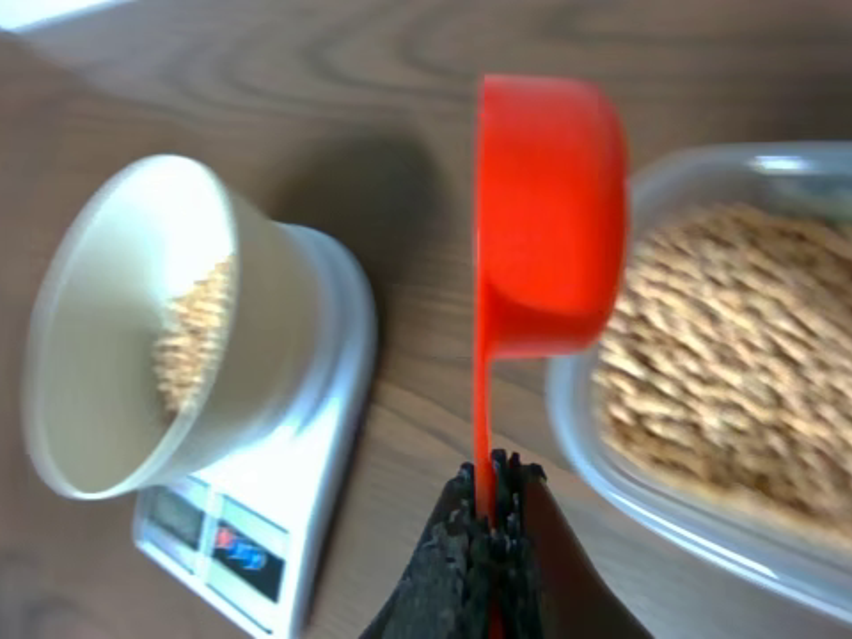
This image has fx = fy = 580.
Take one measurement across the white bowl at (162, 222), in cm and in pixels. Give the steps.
True size ≈ 16.4 cm
Edge pixels: (47, 481), (261, 216)
Size in pixels = sqrt((261 - 47)^2 + (481 - 216)^2) = 341 px
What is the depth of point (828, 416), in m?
0.17
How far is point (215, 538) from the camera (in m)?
0.33
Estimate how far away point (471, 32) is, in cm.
34.2
